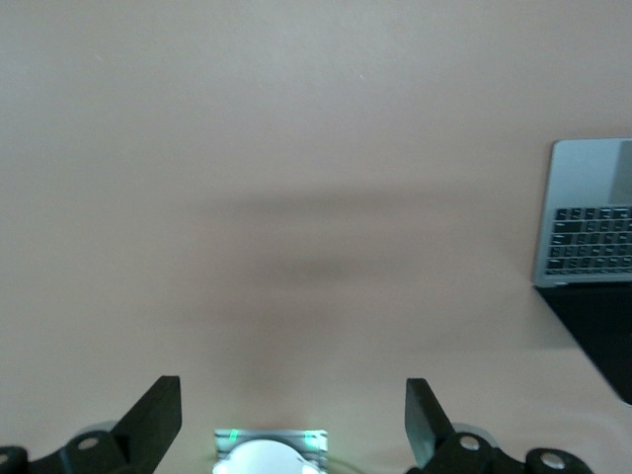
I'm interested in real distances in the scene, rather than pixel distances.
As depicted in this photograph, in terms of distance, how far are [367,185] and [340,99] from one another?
117 mm

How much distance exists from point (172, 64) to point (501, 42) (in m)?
0.404

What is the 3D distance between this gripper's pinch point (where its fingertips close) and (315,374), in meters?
0.484

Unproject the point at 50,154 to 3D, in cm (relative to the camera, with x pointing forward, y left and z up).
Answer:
(51.3, 36.3, 11.7)

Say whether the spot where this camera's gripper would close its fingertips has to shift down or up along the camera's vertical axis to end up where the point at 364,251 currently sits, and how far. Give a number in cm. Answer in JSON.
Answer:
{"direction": "up", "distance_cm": 4.8}

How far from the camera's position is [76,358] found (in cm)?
62.2

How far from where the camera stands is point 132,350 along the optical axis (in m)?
0.614

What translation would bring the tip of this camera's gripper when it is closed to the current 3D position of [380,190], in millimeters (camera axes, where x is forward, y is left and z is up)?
(357, -94, 132)

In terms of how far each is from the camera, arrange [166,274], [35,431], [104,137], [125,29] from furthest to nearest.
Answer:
[35,431]
[166,274]
[104,137]
[125,29]

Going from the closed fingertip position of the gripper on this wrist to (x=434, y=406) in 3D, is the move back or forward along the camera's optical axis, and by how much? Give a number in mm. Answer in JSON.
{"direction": "back", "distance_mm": 39}

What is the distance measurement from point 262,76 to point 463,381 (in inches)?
21.74

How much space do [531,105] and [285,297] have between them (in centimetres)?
42.2

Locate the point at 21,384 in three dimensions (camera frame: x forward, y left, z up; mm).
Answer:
(640, 502, -242)

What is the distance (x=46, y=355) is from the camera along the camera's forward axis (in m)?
0.620

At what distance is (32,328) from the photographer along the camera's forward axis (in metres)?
0.604

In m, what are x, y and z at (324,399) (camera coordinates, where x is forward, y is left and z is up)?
(0.638, -0.009, -0.265)

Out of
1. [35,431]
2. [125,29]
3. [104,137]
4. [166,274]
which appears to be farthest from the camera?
[35,431]

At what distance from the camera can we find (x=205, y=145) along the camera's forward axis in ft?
1.659

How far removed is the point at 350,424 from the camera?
655 millimetres

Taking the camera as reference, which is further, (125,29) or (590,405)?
(590,405)

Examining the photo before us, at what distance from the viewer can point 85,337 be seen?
1.993ft

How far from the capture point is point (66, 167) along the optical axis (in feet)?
1.699

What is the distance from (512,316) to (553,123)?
0.282m

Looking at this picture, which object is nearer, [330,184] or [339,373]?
[330,184]

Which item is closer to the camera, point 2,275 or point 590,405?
point 2,275

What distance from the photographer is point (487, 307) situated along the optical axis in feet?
1.896

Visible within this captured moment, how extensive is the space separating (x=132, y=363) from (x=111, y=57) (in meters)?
0.457
